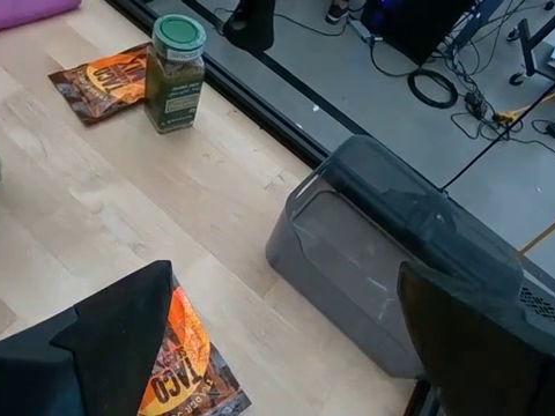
[request] Any idea how far pixel 433,105 is from pixel 205,59 (cm)? Leave out the unit.
[reply] 199.5
[request] Please compare pixel 95,88 and pixel 29,270 and say which is nearer to the camera.
[reply] pixel 29,270
[request] What's the distance from my viewpoint to pixel 2,57 (cm)? Leave out the unit.
[reply] 36.5
[request] Calculate the distance from pixel 479,58 to pixel 29,270. Answer in cm. Leave out the unit.
[reply] 292.6
[request] How far do you reckon pixel 2,57 is from pixel 95,88 (cm)? Leave out the unit.
[reply] 10.1
[request] Who's farther from the camera here, pixel 66,38 or pixel 479,58?
[reply] pixel 479,58
[request] Camera distance of pixel 433,105 (cm)? Leave out the unit.
[reply] 214.6
